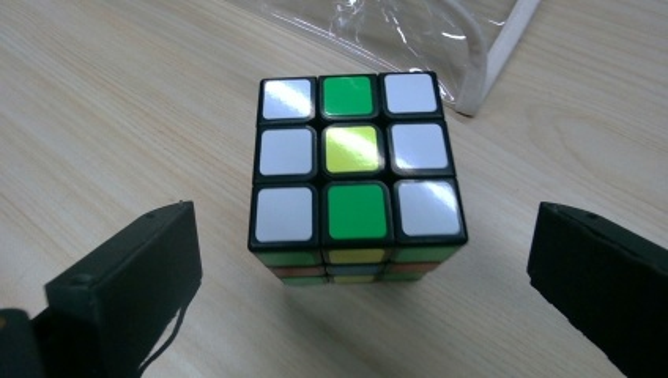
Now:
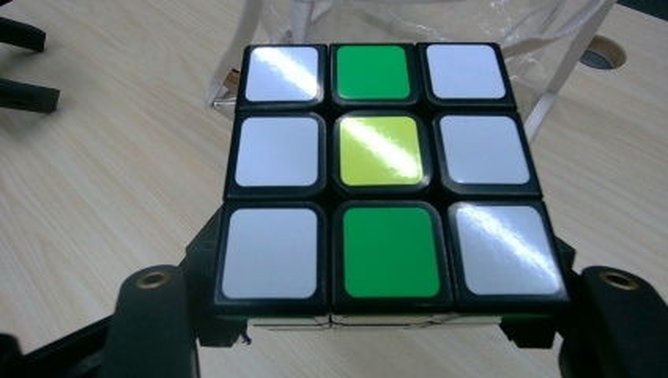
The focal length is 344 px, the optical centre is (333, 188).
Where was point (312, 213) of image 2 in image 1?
moved
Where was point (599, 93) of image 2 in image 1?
out of view
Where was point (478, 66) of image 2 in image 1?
moved
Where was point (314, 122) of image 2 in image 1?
moved
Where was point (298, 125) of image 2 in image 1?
moved
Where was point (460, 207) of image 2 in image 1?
moved
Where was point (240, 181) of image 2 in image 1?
moved
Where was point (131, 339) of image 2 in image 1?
on the gripper
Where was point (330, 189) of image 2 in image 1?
moved
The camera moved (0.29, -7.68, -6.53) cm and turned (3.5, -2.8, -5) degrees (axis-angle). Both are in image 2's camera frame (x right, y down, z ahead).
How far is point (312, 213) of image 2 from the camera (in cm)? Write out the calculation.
In image 1: it moved, so can't triangulate
Depth ~ 7.2 cm
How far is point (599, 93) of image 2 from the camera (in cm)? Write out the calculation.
In image 1: out of view, so can't triangulate
Depth ~ 30.2 cm
